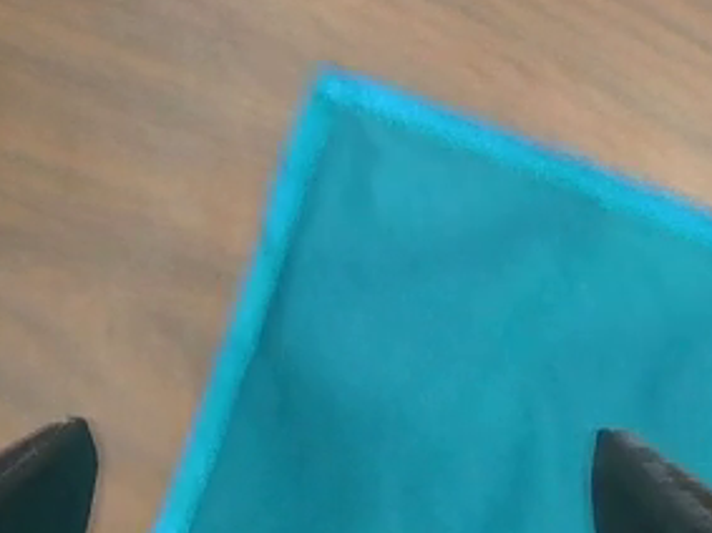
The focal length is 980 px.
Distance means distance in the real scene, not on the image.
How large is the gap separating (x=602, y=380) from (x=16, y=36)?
0.182 metres

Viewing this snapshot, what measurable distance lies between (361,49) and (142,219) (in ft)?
0.243

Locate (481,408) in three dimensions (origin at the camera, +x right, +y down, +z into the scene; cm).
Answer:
(3.5, 3.9, 26.9)

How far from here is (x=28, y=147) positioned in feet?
0.871

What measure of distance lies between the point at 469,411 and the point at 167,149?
108 millimetres

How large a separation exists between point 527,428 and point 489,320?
32 millimetres

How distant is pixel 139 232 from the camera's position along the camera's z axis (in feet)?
0.875

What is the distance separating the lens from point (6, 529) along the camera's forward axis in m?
0.114

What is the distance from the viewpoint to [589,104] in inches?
10.19

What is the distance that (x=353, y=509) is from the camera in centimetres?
27.3

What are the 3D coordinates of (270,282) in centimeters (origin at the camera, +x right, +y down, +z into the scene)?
(-2.3, 0.5, 26.7)

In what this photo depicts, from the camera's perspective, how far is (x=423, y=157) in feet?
0.860

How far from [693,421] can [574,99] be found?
0.094m

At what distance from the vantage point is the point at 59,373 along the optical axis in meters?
0.272

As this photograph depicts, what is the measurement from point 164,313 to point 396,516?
0.085 metres

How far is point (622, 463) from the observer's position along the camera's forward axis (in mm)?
128

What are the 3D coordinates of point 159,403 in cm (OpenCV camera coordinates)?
(-5.4, 3.8, 27.1)

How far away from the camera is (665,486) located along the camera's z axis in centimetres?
11.5
